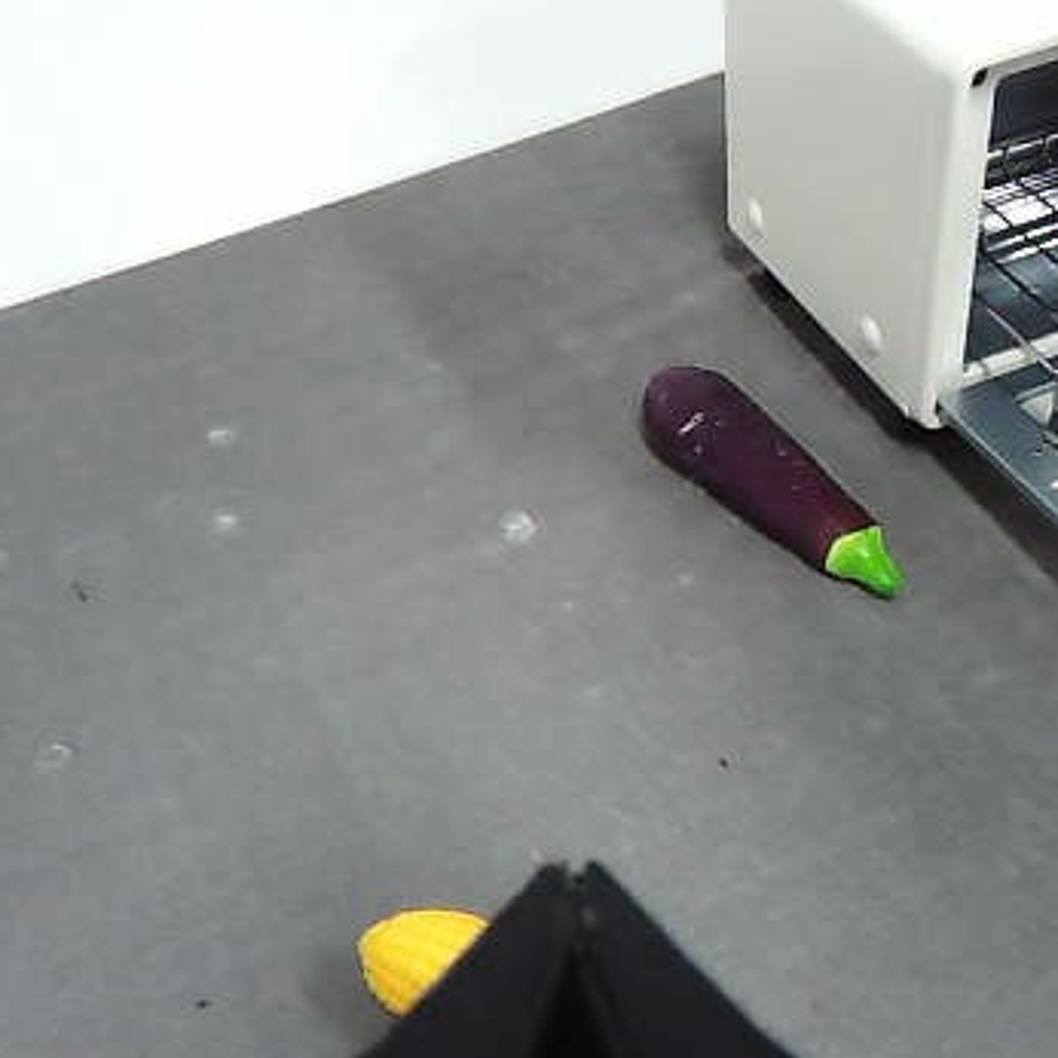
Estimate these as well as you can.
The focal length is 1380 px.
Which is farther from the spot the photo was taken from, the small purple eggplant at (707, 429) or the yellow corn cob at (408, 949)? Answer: The small purple eggplant sits farther back.
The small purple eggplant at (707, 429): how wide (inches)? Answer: Best guess: 1.5 inches.
